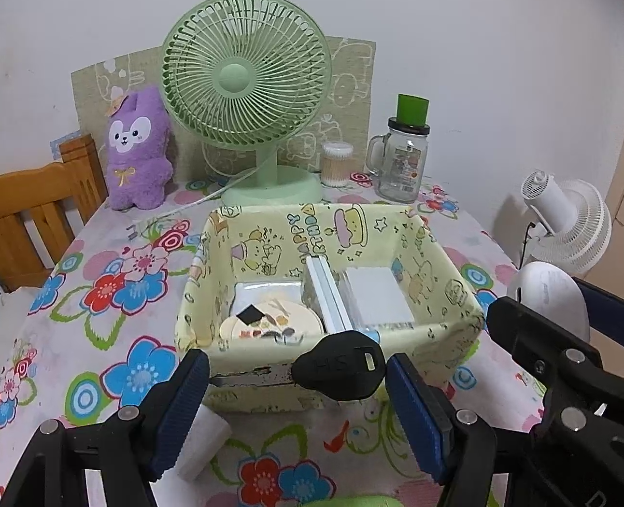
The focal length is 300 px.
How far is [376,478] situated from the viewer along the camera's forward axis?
0.551ft

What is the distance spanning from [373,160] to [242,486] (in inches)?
20.51

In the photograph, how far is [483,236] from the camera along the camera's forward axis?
1.455ft

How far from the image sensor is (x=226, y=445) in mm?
184

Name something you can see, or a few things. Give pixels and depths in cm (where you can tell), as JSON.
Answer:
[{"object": "black-headed key", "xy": [341, 368], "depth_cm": 11.6}, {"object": "wooden chair", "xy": [7, 224]}, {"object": "yellow cartoon fabric box", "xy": [447, 340], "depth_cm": 16.9}, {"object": "green fan", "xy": [247, 99], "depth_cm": 30.7}]

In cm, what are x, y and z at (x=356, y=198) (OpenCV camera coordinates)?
(7.8, -9.6, 50.8)

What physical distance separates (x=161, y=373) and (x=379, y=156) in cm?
46.9

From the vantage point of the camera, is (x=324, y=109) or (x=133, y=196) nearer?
(x=133, y=196)

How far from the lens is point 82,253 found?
0.361 meters

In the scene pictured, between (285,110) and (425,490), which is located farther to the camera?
(285,110)

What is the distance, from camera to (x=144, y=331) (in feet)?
0.863

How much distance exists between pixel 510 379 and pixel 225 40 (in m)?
0.474

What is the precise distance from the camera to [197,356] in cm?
10.4

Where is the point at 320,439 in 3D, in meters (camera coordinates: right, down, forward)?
(0.009, 0.141, 0.194)

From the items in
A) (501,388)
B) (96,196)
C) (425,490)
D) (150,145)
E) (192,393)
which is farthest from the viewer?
(96,196)

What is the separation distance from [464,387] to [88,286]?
451 millimetres

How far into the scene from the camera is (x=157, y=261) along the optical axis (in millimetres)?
354

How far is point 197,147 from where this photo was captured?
52.8 cm
